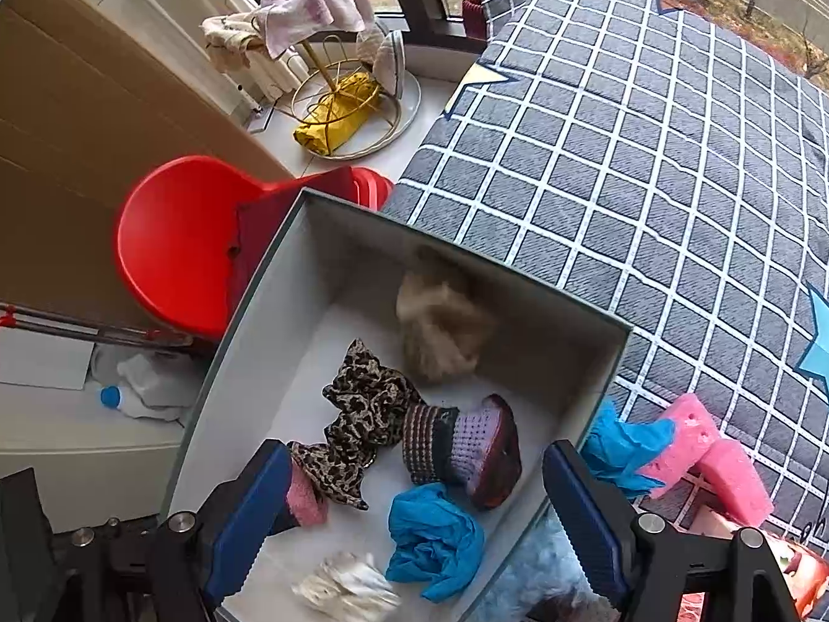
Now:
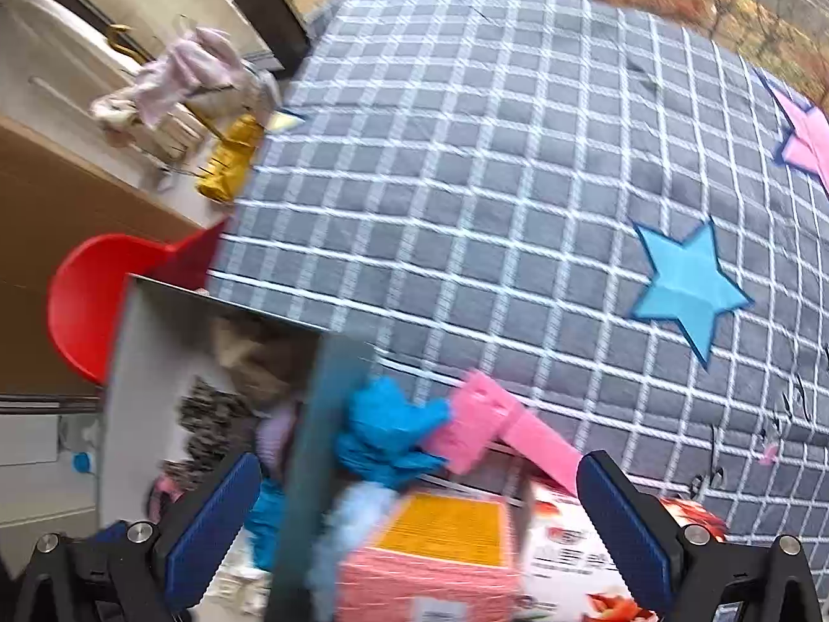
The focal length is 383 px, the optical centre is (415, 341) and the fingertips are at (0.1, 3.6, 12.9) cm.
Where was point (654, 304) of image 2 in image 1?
[812, 361]
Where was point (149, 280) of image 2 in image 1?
[326, 199]
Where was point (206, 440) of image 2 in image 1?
[365, 424]
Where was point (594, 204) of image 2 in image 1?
[783, 257]
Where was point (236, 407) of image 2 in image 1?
[403, 386]
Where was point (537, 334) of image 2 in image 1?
[733, 368]
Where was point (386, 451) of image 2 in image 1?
[619, 469]
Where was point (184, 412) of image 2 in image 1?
[341, 382]
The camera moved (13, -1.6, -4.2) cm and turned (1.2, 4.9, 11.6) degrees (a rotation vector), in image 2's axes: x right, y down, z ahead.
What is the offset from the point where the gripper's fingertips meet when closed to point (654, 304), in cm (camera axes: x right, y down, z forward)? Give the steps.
Match in image 1: (812, 361)
Lens distortion: too large to triangulate
Depth by eye ≈ 26.1 cm
Right of the camera ≈ 18.9 cm
Down from the camera ≈ -2.9 cm
Offset = (right, down, depth) - fingertips = (18.9, -2.9, 26.1) - (0.1, 3.6, 12.9) = (18.8, -6.5, 13.2) cm
Between the fingers? no
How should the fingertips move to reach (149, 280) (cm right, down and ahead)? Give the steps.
Match in image 1: (326, 199)
Lens distortion: too large to triangulate
Depth by eye ≈ 24.8 cm
Right of the camera ≈ -21.2 cm
Down from the camera ≈ -4.9 cm
Offset = (right, down, depth) - fingertips = (-21.2, -4.9, 24.8) - (0.1, 3.6, 12.9) = (-21.3, -8.5, 11.9) cm
Between the fingers? no
